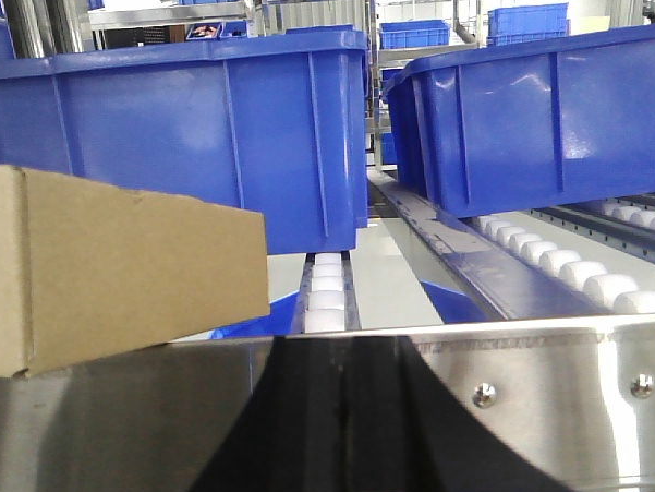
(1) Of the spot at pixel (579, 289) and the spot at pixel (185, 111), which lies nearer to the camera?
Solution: The spot at pixel (579, 289) is in front.
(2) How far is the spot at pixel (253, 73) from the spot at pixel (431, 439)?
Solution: Roughly 37.5 centimetres in a straight line.
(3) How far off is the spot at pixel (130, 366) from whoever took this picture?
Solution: Its depth is about 19.1 centimetres.
